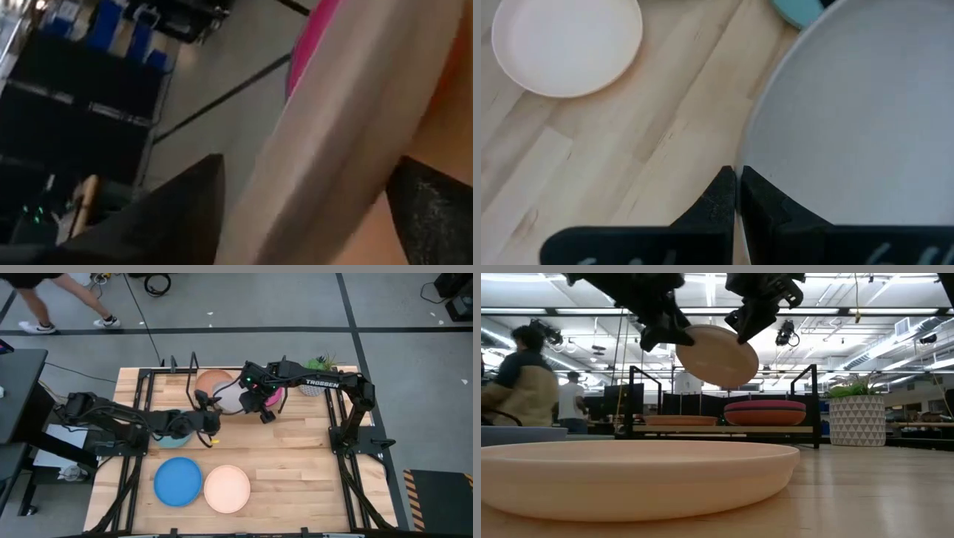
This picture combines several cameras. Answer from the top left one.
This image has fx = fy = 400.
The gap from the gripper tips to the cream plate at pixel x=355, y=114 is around 2.4 cm.
